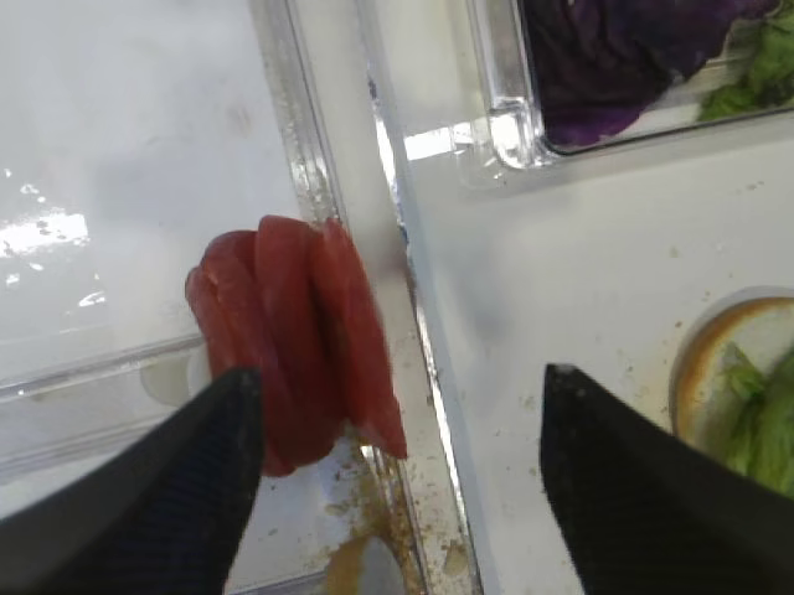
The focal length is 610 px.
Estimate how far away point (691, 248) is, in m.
0.244
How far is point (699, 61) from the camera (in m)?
0.210
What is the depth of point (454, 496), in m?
0.244
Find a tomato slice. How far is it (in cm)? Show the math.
Pixel: (282, 238)
Edges: (280, 216), (318, 459)
Size in the image = sqrt((318 - 280)^2 + (459 - 216)^2) = 246 px
Physical size ≈ 8.1 cm
Depth = focal length * physical size / size in the image = 610 * 8.1 / 246 = 20.1 cm
